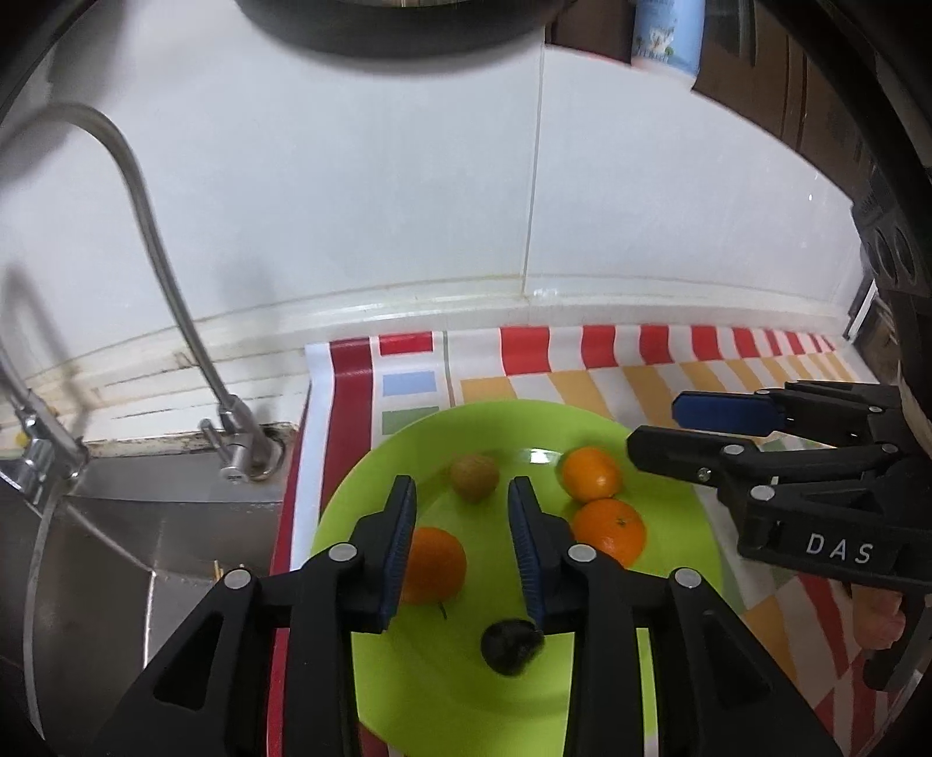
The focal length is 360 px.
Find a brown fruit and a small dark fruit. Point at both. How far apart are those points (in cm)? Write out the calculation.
Brown fruit: pixel (475, 477), depth ≈ 19.1 cm
Small dark fruit: pixel (509, 640), depth ≈ 12.5 cm
Offset across the image ≈ 6.0 cm
Depth offset = 19.1 − 12.5 = 6.6 cm
Total distance = √(offset across the image² + depth offset²) = √(6.0² + 6.6²) = 8.9 cm
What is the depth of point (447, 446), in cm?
21.4
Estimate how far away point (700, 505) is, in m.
0.173
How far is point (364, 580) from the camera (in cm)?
6.9
